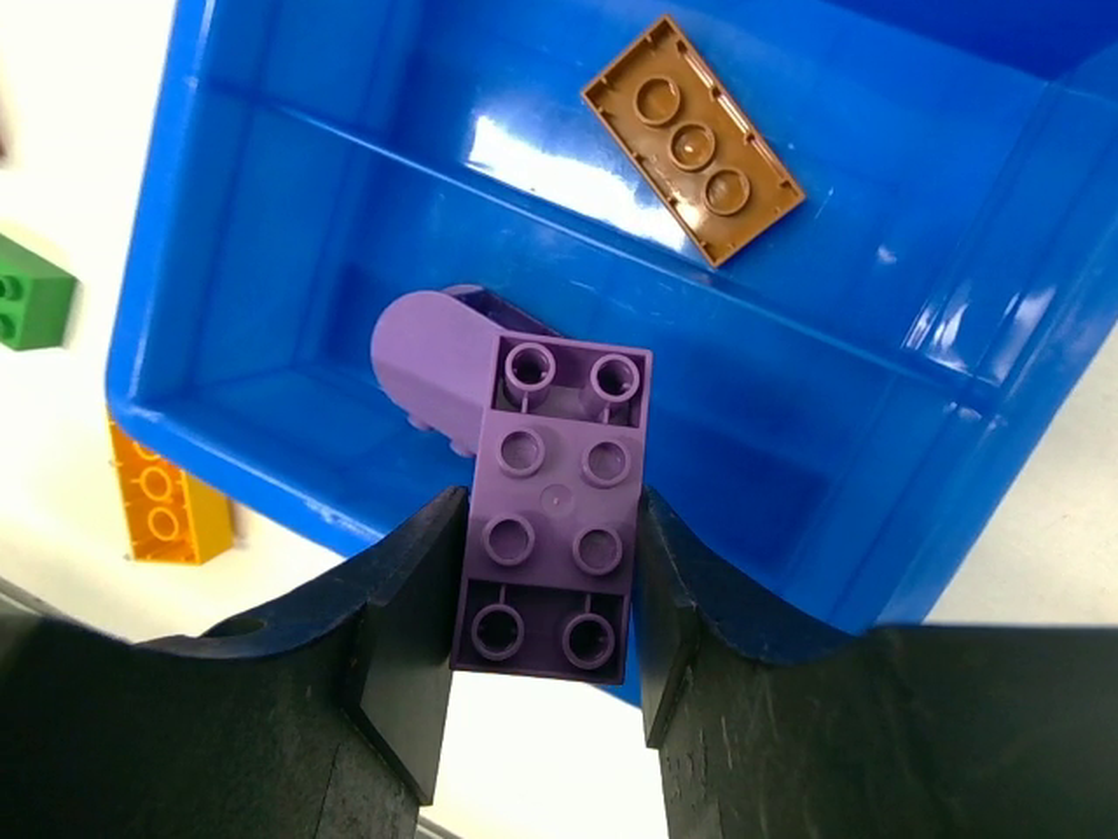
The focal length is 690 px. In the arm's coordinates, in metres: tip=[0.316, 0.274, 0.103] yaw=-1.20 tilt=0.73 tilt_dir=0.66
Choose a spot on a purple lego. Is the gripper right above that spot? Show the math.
Purple lego: pixel (554, 507)
Where the gripper would land: (547, 502)
Offset right in the picture ≈ 0.008 m
Offset up in the picture ≈ 0.006 m
Picture right, in the arm's axes = (cos(yaw), sin(yaw)) = (cos(-1.20), sin(-1.20)) = (0.362, -0.932)
Picture up, in the arm's axes = (-sin(yaw), cos(yaw)) = (0.932, 0.362)
Move = offset right × picture right + offset up × picture up = 0.008 × (0.362, -0.932) + 0.006 × (0.932, 0.362) = (0.008, -0.005) m
Goal = tip + move = (0.316, 0.274) + (0.008, -0.005) = (0.324, 0.269) m
Distance to move = √(0.008² + (-0.005)²) = 0.009 m
Lined up (within 0.02 m)? 0.009 < 0.02, so yes
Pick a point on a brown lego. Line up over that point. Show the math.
Brown lego: pixel (694, 142)
Where the gripper would land: (547, 502)
Offset right in the picture ≈ 0.023 m
Offset up in the picture ≈ 0.087 m
Picture right, in the arm's axes = (cos(yaw), sin(yaw)) = (cos(-1.20), sin(-1.20)) = (0.362, -0.932)
Picture up, in the arm's axes = (-sin(yaw), cos(yaw)) = (0.932, 0.362)
Move = offset right × picture right + offset up × picture up = 0.023 × (0.362, -0.932) + 0.087 × (0.932, 0.362) = (0.089, 0.010) m
Goal = tip + move = (0.316, 0.274) + (0.089, 0.010) = (0.405, 0.284) m
Distance to move = √(0.089² + 0.010²) = 0.090 m
Lined up before the move (within 0.02 m)? 0.090 ≥ 0.02, so no
